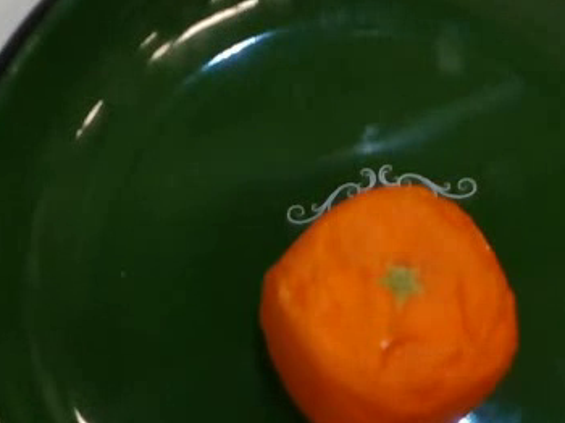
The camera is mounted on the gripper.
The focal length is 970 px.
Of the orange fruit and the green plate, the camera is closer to the orange fruit.
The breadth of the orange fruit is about 2.4 inches.
